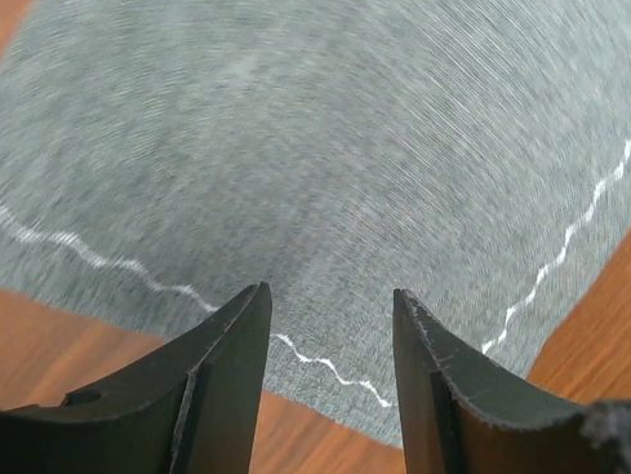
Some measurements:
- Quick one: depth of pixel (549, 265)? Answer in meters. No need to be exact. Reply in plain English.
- From where the picture was taken, pixel (549, 265) is about 0.22 m away.
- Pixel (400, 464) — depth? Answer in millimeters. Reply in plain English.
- In this image, the depth of pixel (400, 464) is roughly 243 mm.
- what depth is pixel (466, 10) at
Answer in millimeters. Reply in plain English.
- In this image, the depth of pixel (466, 10) is roughly 186 mm.
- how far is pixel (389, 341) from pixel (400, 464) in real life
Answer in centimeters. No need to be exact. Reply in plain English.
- The direct distance between pixel (400, 464) and pixel (389, 341) works out to 7 cm.
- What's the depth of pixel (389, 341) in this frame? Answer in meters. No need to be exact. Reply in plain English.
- In camera coordinates, pixel (389, 341) has a depth of 0.22 m.
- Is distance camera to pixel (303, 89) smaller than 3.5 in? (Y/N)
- N
